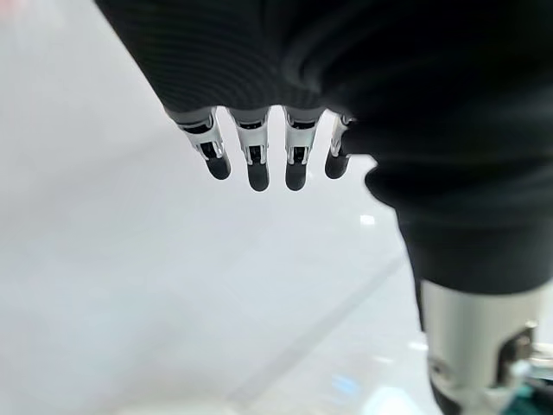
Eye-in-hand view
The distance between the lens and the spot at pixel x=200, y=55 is 0.072 m.
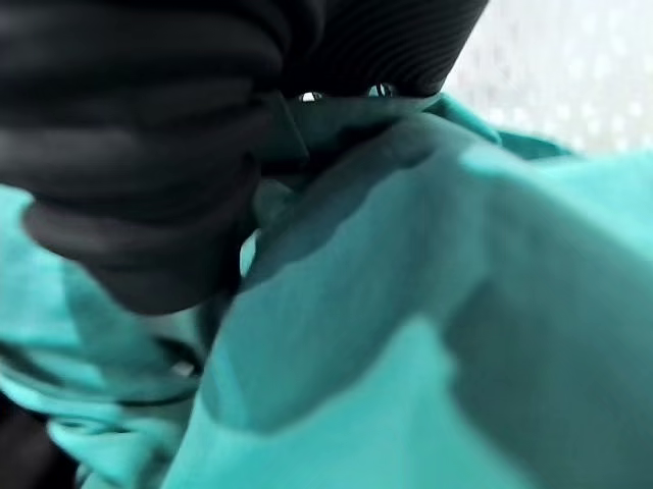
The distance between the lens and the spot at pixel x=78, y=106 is 0.063 m.
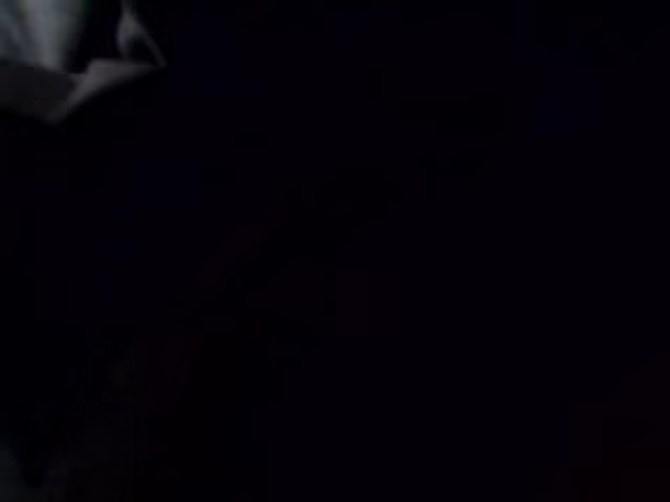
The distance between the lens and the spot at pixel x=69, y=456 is 0.060 m.
